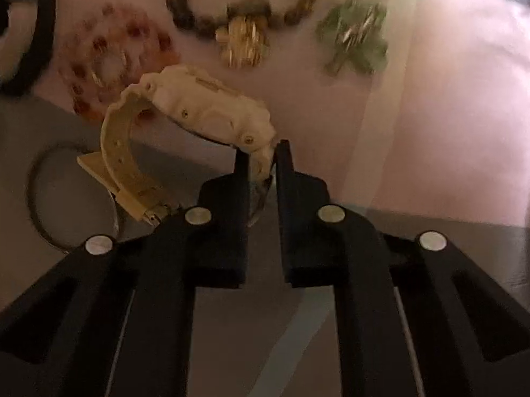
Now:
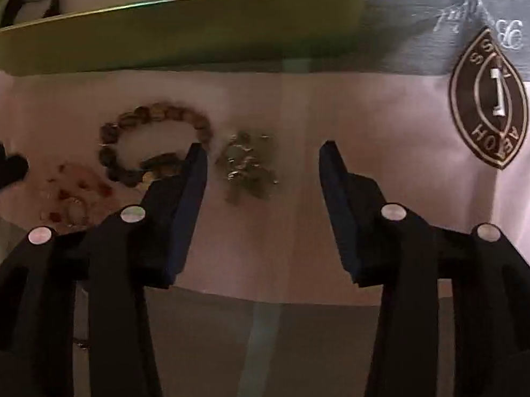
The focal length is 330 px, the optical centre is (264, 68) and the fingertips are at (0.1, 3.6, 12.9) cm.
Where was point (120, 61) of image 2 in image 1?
out of view
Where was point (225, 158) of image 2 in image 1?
[332, 22]
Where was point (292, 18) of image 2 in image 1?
out of view
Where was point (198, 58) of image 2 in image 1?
out of view
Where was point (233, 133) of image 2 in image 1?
out of view
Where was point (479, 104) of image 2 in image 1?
out of view
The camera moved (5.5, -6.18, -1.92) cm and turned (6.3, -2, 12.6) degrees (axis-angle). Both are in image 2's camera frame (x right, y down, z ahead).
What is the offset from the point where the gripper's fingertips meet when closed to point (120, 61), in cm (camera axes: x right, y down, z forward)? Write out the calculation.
Match in image 1: out of view, so can't triangulate
Estimated depth ≈ 19.4 cm
Right of the camera ≈ -9.1 cm
Down from the camera ≈ -0.5 cm
From the fingertips = (right, down, depth) - fingertips = (-9.1, -0.5, 19.4) - (0.1, 3.6, 12.9) = (-9.2, -4.1, 6.5) cm
Between the fingers? no
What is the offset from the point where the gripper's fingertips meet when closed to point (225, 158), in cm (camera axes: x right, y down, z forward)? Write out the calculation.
Match in image 1: (332, 22)
Lens distortion: small
Without the rotation = (332, 22) rotated by (-6.3, 2, -12.6) degrees = (335, 43)
Parallax in y = 43 - 158 = -115 px
Pixels from centre = 43 - 68 = -25 px
Depth = (focal length * move down - pixels from centre * move ahead) / parallax = (330 * (-6.18) - (-25) * (-1.92)) / (-115) = (-2039.4 - 48) / (-115) = -2087.4 / (-115) = 18.2 cm
Right of the camera = (x - centre x) * depth / focal length = (225 - 264) * 18.2 / 330 = -2.2 cm
Down from the camera = (y - centre y) * depth / focal length = (158 - 68) * 18.2 / 330 = 5.0 cm
From the fingertips = (right, down, depth) - fingertips = (-2.2, 5.0, 18.2) - (0.1, 3.6, 12.9) = (-2.3, 1.4, 5.3) cm
Between the fingers? no
